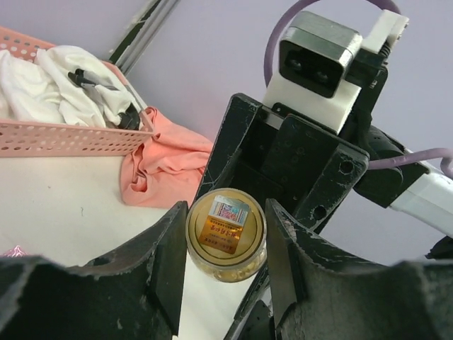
the organizer at (23, 138) side relative to gripper (left/right)	left
